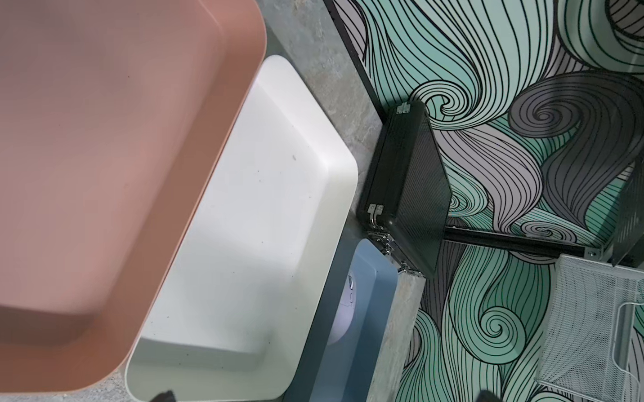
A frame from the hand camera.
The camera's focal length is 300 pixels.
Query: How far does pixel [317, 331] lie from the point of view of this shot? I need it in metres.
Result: 0.377 m
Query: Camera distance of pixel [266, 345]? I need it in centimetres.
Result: 33.4 cm
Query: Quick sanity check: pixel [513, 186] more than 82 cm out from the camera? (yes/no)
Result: no
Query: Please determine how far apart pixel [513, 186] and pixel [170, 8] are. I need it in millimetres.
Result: 662 mm
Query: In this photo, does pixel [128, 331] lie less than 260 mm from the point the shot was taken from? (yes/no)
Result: yes
